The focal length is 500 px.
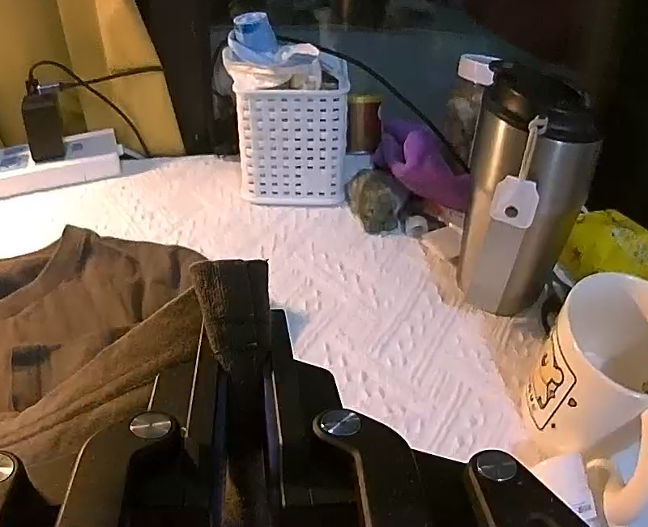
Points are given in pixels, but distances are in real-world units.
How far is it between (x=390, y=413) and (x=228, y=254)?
0.191 m

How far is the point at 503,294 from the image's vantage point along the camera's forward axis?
1.096 feet

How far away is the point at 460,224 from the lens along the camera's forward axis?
43.0 centimetres

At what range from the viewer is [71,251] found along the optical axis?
0.372 m

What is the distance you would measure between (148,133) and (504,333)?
40.6 centimetres

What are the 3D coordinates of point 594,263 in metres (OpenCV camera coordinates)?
(0.219, 0.007, 0.361)

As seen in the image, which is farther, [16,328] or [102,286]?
[102,286]

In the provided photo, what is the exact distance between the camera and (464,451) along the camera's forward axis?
278 millimetres

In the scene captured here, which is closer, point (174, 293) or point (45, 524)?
point (45, 524)

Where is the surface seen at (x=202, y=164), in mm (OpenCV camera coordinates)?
(-130, -105, 516)

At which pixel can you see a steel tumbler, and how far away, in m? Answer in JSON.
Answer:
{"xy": [522, 189], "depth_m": 0.279}

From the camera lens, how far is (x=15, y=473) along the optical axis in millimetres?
60

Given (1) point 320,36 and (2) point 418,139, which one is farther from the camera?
(1) point 320,36

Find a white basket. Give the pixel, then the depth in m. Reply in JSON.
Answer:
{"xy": [295, 140], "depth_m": 0.422}

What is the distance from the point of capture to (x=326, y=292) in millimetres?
380

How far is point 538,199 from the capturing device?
28.1 cm

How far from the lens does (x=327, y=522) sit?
7.2 cm

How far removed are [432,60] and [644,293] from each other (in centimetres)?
39.7

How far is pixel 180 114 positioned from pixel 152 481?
1.617 feet

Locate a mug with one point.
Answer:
[619,375]
